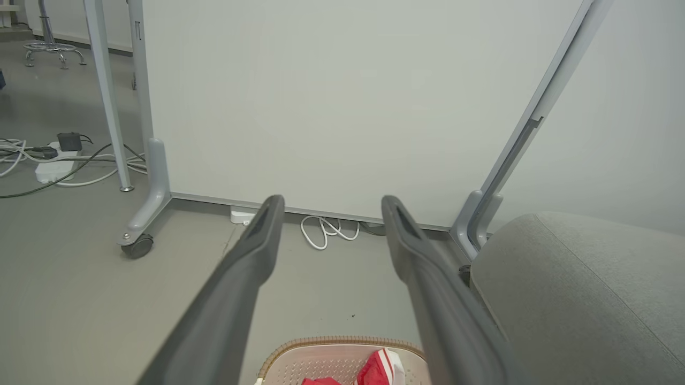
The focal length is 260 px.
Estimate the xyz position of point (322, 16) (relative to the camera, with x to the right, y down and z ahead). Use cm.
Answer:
(-4.1, -35.4, 54.8)

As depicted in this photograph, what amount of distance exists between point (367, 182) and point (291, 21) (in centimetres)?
44.6

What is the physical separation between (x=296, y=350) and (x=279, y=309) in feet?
0.708

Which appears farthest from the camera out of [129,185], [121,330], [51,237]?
[129,185]

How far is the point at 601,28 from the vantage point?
0.596 meters

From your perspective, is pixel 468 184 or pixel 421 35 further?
pixel 468 184

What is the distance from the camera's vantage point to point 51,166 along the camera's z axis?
31.06 inches

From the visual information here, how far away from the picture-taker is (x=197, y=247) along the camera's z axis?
685mm

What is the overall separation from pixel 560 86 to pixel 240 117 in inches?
32.42

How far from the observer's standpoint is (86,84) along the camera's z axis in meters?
1.480

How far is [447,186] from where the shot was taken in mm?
805

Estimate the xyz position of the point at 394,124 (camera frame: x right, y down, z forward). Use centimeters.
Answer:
(13.6, -15.5, 68.5)

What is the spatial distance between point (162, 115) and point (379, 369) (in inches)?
27.91

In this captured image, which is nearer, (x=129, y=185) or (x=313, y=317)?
(x=313, y=317)

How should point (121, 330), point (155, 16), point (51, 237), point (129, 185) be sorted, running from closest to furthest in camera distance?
1. point (121, 330)
2. point (155, 16)
3. point (51, 237)
4. point (129, 185)

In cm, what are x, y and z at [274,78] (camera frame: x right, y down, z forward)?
(-15.5, -24.5, 60.3)

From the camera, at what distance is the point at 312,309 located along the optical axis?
61.2cm

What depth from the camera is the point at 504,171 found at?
794mm

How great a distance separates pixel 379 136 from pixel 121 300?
0.691 metres

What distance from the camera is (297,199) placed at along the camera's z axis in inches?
30.84

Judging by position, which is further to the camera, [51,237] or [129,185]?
[129,185]

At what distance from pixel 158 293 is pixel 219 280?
2.128 ft

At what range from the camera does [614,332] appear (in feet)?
1.139
